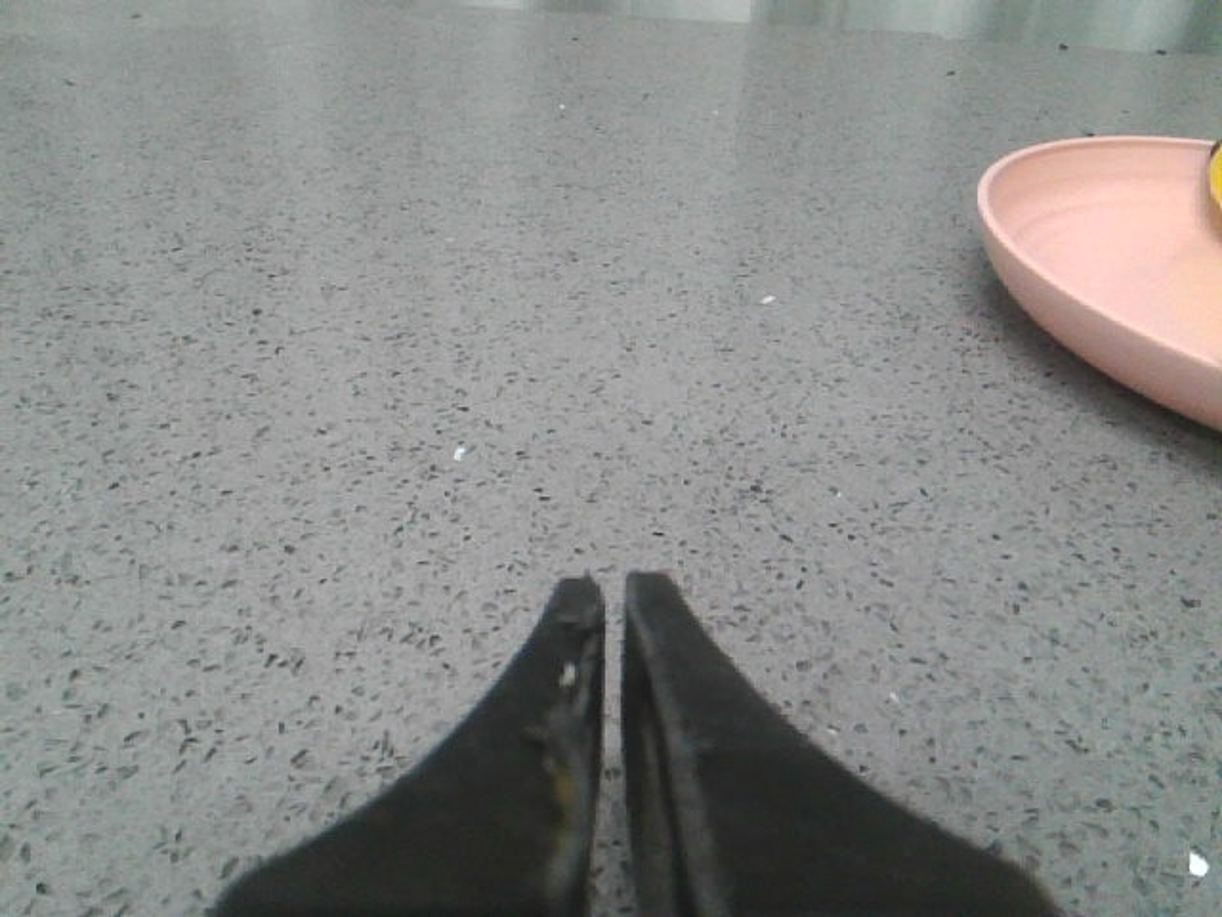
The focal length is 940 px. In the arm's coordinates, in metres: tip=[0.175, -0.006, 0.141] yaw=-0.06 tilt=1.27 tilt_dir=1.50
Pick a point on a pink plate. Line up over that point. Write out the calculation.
Pink plate: at (1117, 258)
Where the gripper would land: (585, 851)
Gap right in the picture ≈ 0.173 m
Gap up in the picture ≈ 0.213 m
Picture right, in the arm's axes = (cos(yaw), sin(yaw)) = (cos(-0.06), sin(-0.06)) = (0.998, -0.060)
Picture up, in the arm's axes = (-sin(yaw), cos(yaw)) = (0.060, 0.998)
Move = gap right · picture right + gap up · picture up = 0.173 · (0.998, -0.060) + 0.213 · (0.060, 0.998) = (0.185, 0.202) m
Target = tip + move = (0.175, -0.006) + (0.185, 0.202) = (0.360, 0.196) m
Length of the move = √(0.185² + 0.202²) = 0.274 m
Lined up before moving (within 0.02 m)? 0.274 ≥ 0.02, so no
